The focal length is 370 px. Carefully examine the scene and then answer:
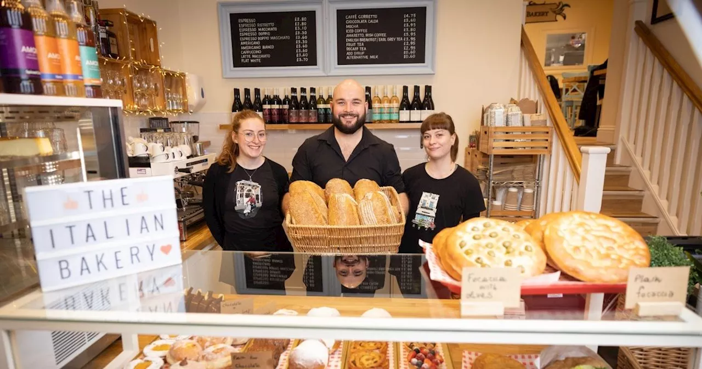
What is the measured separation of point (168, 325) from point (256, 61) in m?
3.38

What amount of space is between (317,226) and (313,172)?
3.27 feet

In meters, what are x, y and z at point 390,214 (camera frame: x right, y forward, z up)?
(0.15, 1.40, -0.11)

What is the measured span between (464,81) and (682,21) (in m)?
2.40

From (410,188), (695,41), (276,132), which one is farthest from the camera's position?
(276,132)

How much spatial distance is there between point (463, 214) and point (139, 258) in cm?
162

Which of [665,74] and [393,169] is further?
[665,74]

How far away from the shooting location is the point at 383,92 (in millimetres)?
3680

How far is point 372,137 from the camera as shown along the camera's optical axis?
7.52 ft

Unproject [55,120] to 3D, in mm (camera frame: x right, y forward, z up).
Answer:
(-966, 1207, 209)

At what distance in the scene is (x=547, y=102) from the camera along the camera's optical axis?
116 inches

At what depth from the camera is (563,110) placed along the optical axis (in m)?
5.93

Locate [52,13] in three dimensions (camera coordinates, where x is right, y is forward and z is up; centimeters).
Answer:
(-81, 100, 46)

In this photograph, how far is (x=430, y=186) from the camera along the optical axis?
2006 mm

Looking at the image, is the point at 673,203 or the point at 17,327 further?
the point at 673,203

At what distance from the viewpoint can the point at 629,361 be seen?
1127mm

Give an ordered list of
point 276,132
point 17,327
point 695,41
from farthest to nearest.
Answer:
point 276,132 → point 695,41 → point 17,327

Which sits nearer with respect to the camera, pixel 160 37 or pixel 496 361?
pixel 496 361

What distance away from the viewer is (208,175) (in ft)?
7.00

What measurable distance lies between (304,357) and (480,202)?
4.27 feet

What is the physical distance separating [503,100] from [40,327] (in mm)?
3769

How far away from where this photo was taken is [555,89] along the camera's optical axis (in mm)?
5836

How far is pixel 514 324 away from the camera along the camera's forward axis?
771 millimetres
